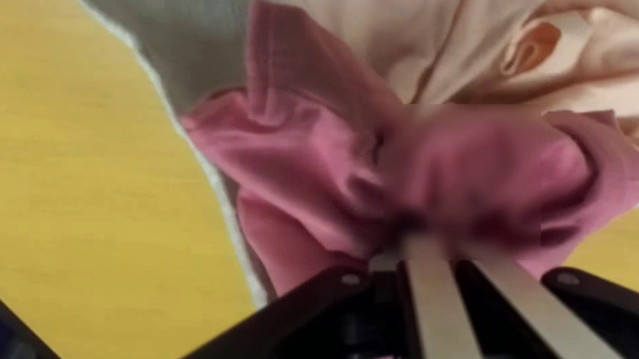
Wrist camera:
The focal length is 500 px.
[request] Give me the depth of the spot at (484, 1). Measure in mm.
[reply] 231mm.
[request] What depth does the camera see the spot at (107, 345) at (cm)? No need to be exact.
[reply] 65cm.
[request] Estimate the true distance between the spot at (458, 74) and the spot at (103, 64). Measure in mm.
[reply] 221mm.
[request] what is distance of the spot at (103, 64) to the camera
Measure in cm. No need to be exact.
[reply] 32cm.
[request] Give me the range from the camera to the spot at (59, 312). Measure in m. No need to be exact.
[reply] 0.59m.
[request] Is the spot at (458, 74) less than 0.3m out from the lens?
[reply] Yep.
